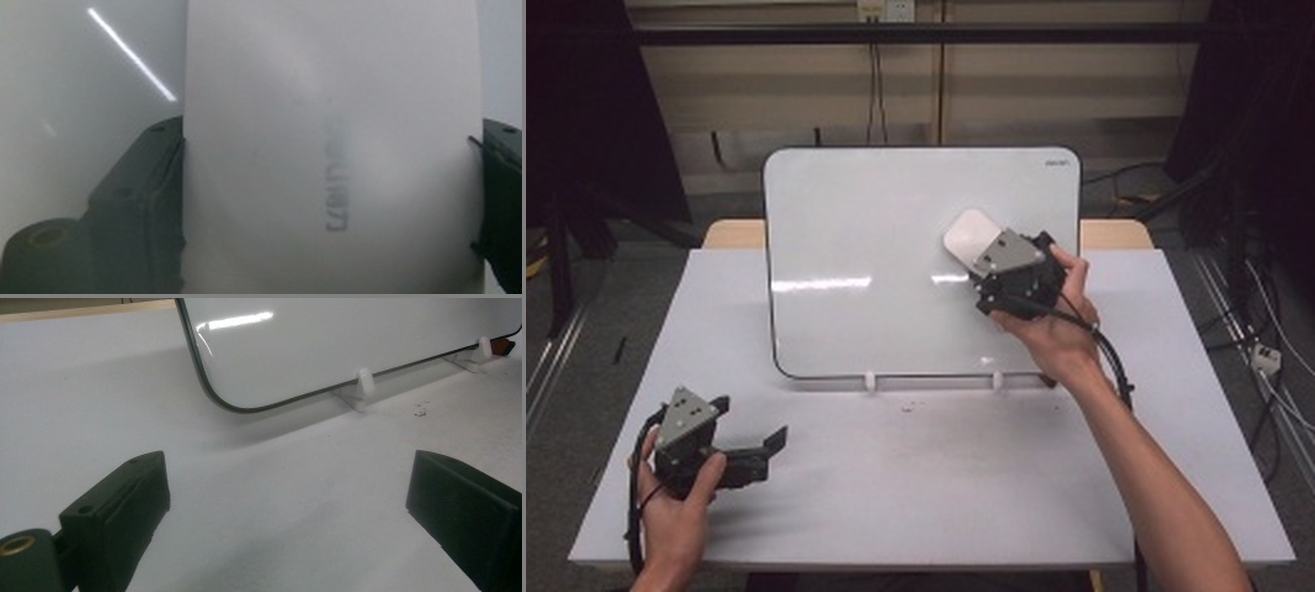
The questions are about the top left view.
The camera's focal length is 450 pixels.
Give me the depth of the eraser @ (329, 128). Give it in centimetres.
8.6 cm
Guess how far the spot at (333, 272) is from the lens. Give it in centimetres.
8.6 cm
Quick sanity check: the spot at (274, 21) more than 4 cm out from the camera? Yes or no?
yes
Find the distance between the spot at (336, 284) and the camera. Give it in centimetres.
8.6 cm
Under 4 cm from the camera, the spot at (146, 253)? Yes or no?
no
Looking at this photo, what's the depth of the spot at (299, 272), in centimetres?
8.7 cm
